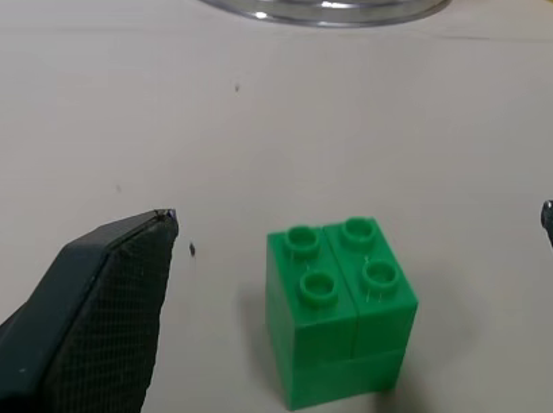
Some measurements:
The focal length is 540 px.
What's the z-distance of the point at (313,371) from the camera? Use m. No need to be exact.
0.13 m
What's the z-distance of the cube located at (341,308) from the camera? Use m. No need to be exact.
0.12 m
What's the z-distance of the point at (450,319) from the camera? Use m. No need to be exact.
0.15 m
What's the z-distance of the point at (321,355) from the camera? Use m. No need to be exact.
0.12 m
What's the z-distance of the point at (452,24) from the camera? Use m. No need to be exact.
0.35 m
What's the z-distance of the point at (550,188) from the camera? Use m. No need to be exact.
0.21 m
